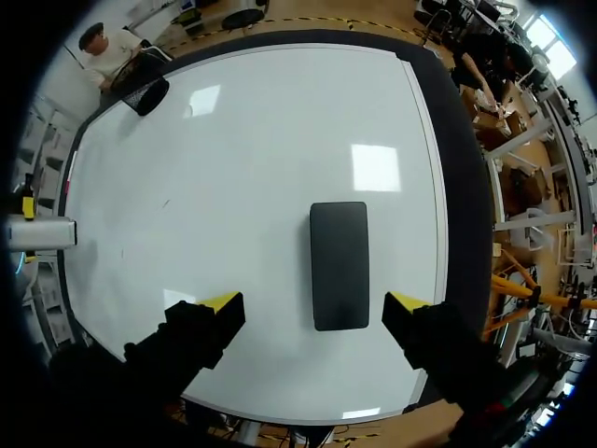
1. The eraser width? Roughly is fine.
Around 5 cm, I'd say.
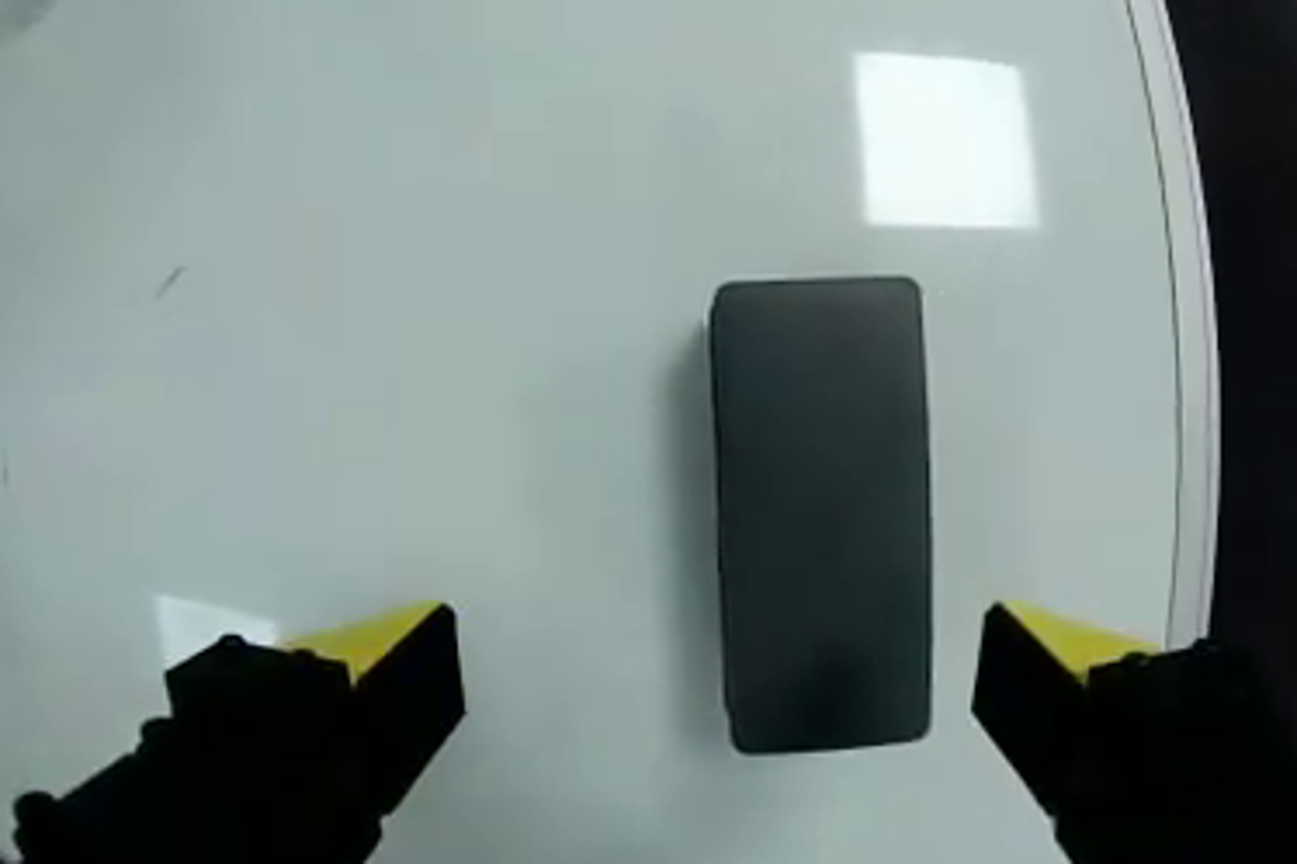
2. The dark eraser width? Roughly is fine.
Around 5 cm, I'd say.
